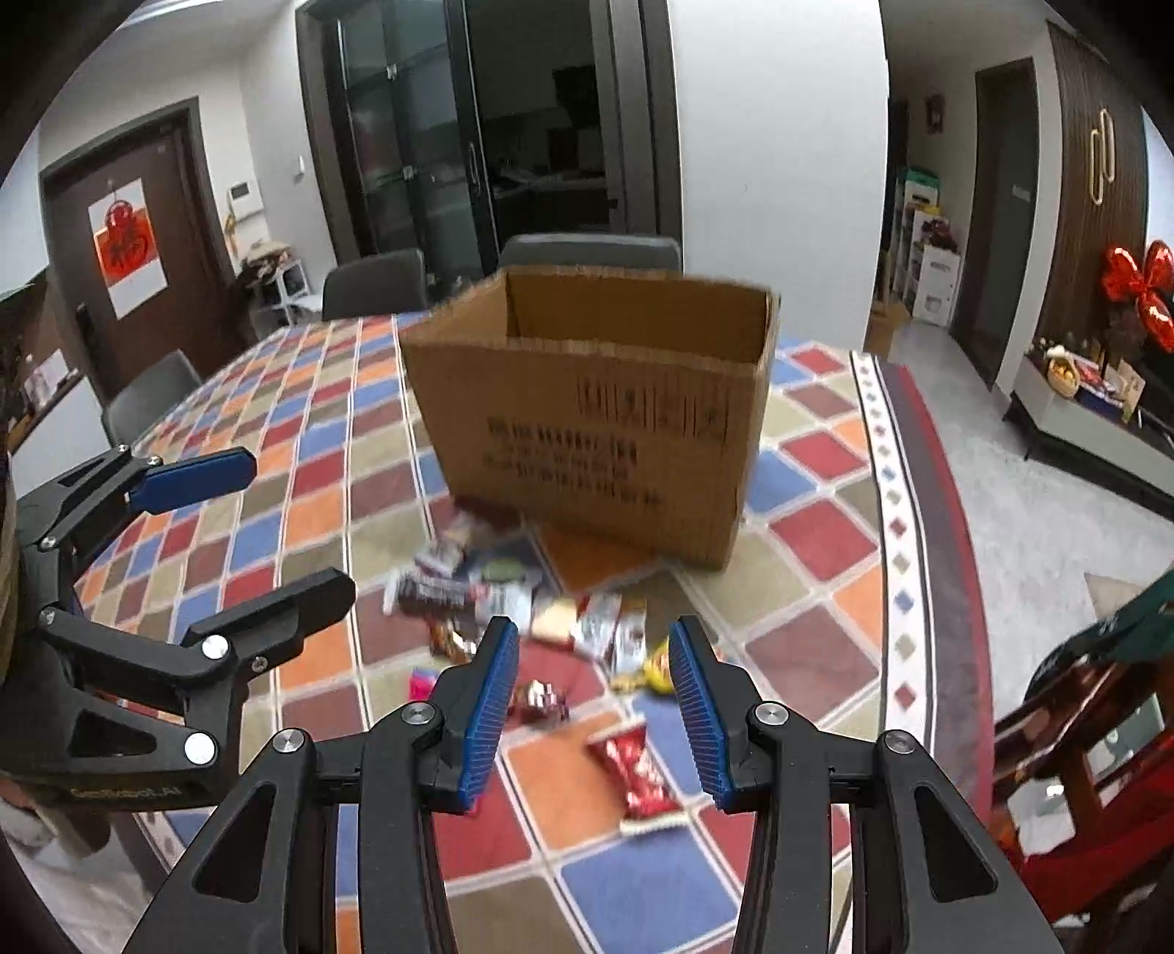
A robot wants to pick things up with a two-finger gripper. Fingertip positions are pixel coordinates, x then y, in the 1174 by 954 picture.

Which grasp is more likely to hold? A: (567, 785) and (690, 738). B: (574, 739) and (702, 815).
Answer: A

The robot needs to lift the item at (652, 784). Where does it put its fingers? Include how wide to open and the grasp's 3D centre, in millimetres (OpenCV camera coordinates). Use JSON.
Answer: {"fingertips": [[596, 795], [675, 766]], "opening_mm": 44, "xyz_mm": [22, 142, 201]}

